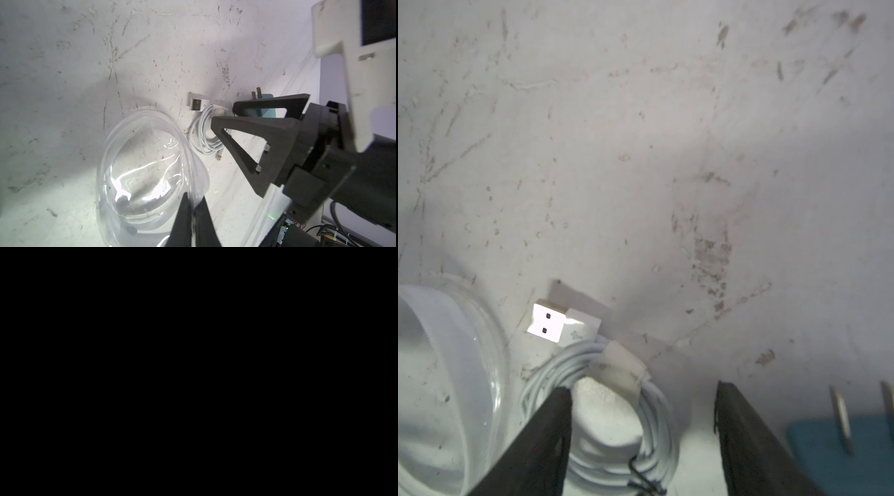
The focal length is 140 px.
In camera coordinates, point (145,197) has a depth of 0.139 meters.
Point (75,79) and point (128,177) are 0.086 meters apart.
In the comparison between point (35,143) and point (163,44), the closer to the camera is point (35,143).
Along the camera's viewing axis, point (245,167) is 0.130 meters out.
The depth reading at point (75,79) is 0.101 meters.
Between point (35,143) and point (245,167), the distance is 0.161 meters.
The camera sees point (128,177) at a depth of 0.129 meters.
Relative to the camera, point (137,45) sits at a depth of 0.121 meters.
